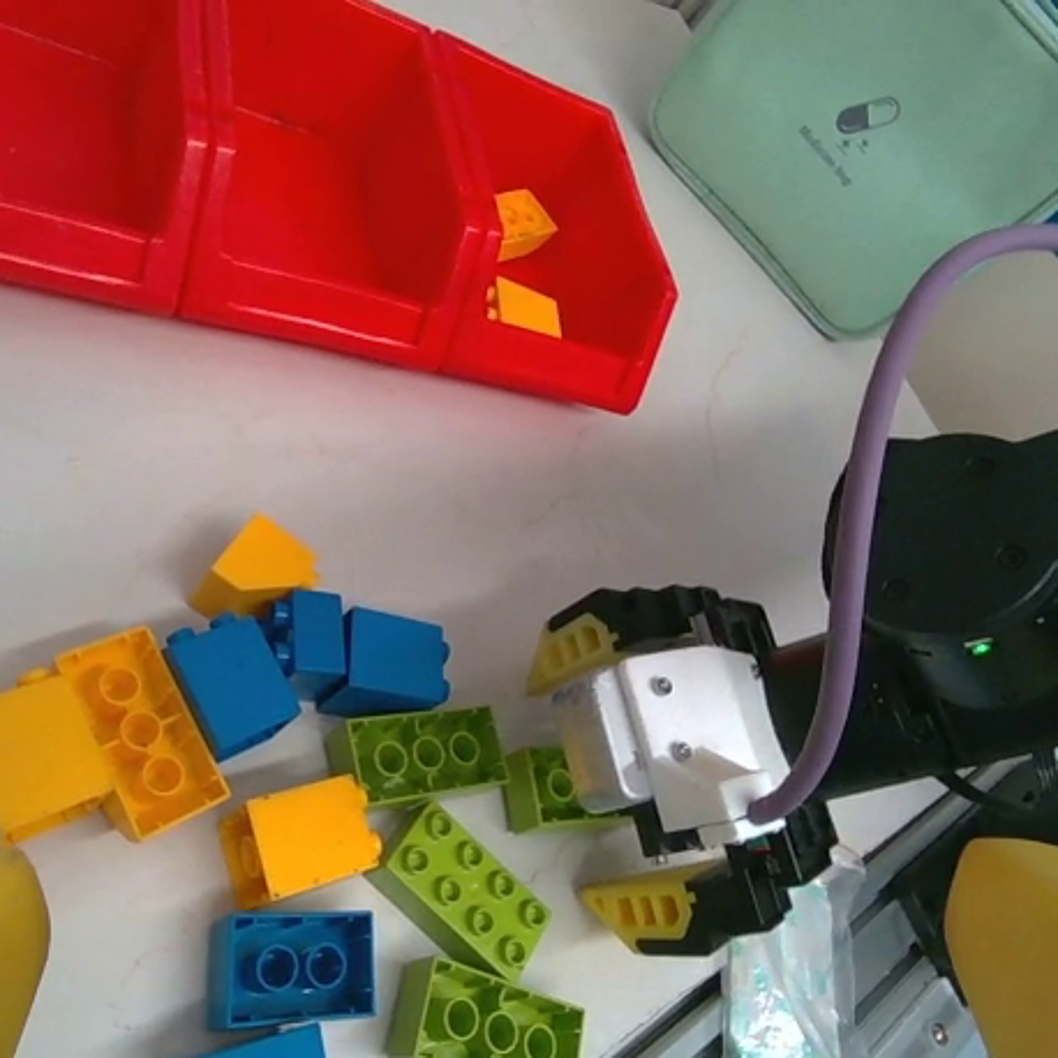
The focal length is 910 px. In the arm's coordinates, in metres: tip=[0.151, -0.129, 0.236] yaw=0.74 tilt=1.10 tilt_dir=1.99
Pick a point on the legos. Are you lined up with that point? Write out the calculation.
Legos: pixel (292, 832)
Going straight down, the gripper lands at: (78, 1036)
Gap right in the picture ~ 0.047 m
Gap up in the picture ~ 0.057 m
Picture right, in the arm's axes = (cos(yaw), sin(yaw)) = (cos(0.74), sin(0.74)) = (0.738, 0.674)
Picture up, in the arm's axes = (-sin(yaw), cos(yaw)) = (-0.674, 0.738)
Move = gap right * picture right + gap up * picture up = 0.047 * (0.738, 0.674) + 0.057 * (-0.674, 0.738) = (-0.004, 0.074) m
Goal = tip + move = (0.151, -0.129) + (-0.004, 0.074) = (0.147, -0.055) m
Length of the move = sqrt((-0.004)**2 + 0.074**2) = 0.074 m
Lined up (within 0.02 m)? 0.074 >= 0.02, so no
